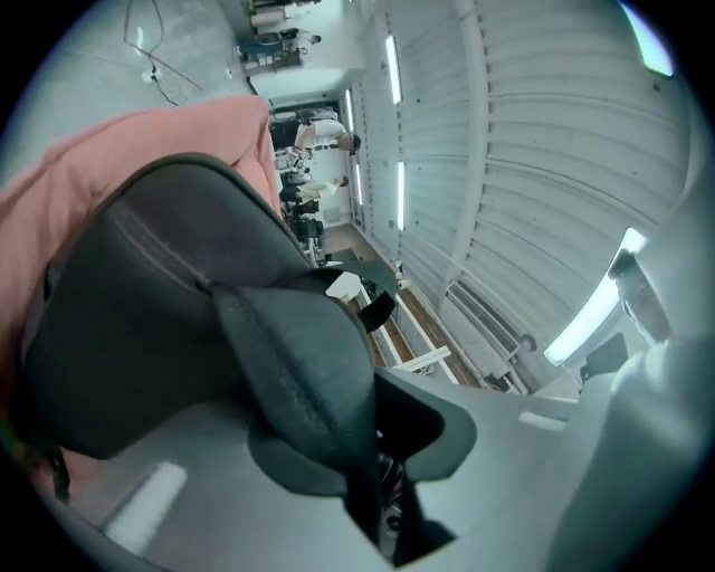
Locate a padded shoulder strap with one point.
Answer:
(296,369)

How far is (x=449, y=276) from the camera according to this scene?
2.399m

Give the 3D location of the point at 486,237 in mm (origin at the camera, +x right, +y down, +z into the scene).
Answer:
(1646, -604, 1780)

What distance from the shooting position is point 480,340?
1830 millimetres

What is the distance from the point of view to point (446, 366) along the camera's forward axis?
155.2cm

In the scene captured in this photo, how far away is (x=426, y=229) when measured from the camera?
298.1 cm

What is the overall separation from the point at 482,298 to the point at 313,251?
3.558 metres

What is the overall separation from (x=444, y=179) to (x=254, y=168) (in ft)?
9.122

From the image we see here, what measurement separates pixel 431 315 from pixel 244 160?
10.184 feet

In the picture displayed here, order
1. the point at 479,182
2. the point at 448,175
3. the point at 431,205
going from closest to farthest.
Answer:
the point at 479,182, the point at 448,175, the point at 431,205

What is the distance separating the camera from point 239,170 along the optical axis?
24.2 centimetres

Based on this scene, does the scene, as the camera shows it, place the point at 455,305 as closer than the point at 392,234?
Yes

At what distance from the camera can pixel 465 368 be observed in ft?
6.791

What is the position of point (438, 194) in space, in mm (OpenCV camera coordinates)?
(1328, -1459, 2377)

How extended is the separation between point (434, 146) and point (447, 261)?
188.8cm

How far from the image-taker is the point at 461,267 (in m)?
2.117

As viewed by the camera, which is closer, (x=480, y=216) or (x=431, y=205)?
(x=480, y=216)

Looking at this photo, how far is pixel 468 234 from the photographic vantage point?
1.968 m
